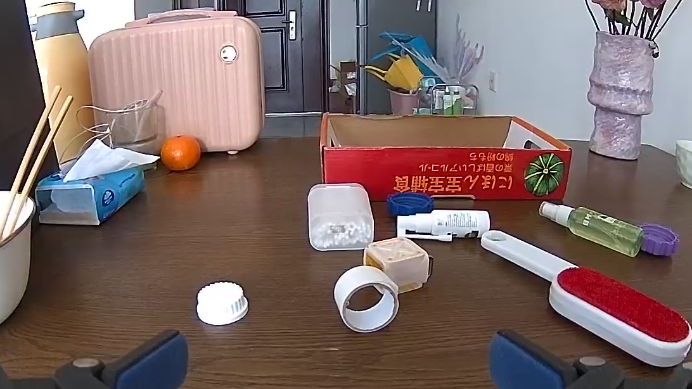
Compared with the spot now at the image centre, does the red box located at (481, 157) slip out of the picture later or earlier when the camera turns right?
Later.
Suppose someone pokes the white bottle cap located at (555, 211) so it slides right in the picture; does it go toward the centre or away from the centre of the frame?
Away from the centre.
Starting at the camera, which would the arm touch after the shorter straight move, the white tape roll located at (368, 320) or the white bottle cap located at (555, 211)?
The white tape roll.
Which direction should a lid resting on the white tape roll located at (368, 320) be shifted in the image to cover the white bottle cap located at (555, 211) instead, right or left?
Right.
